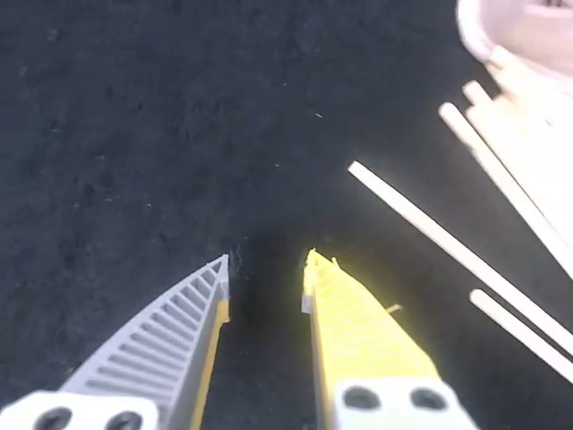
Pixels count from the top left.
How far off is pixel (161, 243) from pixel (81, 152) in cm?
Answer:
3.9
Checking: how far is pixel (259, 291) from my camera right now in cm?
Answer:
14.0
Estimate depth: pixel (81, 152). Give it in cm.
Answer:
13.2
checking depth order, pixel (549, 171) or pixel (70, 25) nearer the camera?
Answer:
pixel (70, 25)
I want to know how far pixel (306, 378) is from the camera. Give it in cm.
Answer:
14.3
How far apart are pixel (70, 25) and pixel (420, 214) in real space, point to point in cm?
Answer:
13.4
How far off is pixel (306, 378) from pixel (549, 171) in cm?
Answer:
11.8
